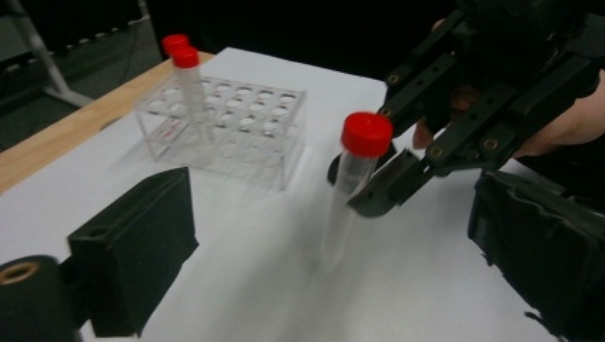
35 millimetres: is the red cap at (x=365, y=137) wider than that?

No

